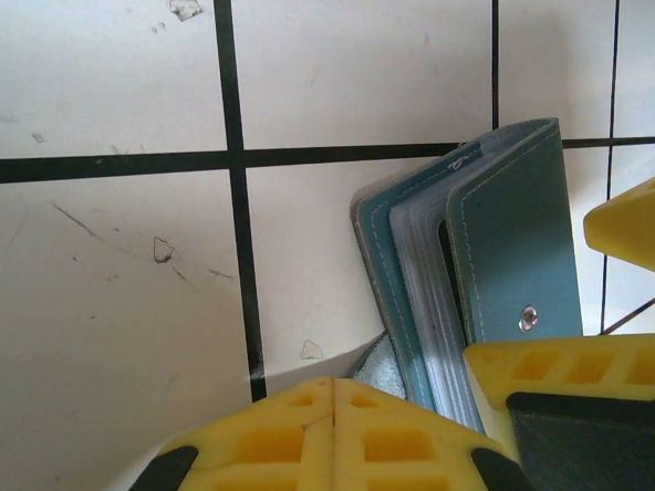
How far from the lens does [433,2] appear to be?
0.418ft

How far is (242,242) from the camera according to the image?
0.324 feet

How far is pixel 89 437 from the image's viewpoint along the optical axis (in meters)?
0.084

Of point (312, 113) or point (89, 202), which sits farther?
point (312, 113)

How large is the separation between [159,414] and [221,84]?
2.79 inches

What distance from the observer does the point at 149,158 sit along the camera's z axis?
8.5 cm

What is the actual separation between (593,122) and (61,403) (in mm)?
225

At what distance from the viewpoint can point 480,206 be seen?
115 millimetres

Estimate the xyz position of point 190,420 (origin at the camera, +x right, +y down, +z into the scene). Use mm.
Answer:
(-30, 39, 96)

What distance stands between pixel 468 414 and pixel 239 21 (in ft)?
0.394

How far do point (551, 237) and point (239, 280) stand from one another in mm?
103

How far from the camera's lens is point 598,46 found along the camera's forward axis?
0.194m

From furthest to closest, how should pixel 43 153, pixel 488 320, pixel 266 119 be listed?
1. pixel 488 320
2. pixel 266 119
3. pixel 43 153

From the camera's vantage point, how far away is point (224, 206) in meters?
0.095

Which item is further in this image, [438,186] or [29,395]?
[438,186]

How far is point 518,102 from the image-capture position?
16.0cm

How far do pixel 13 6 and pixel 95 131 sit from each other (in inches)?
0.86

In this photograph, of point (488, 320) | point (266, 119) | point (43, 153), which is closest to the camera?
point (43, 153)

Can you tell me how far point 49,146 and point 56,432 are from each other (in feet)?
0.171

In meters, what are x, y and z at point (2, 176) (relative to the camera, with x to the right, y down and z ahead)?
(-0.054, -0.011, 0.071)

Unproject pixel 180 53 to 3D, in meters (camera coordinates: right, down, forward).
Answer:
(-0.029, -0.038, 0.086)

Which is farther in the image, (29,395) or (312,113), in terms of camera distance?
(312,113)

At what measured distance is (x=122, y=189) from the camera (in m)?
0.082
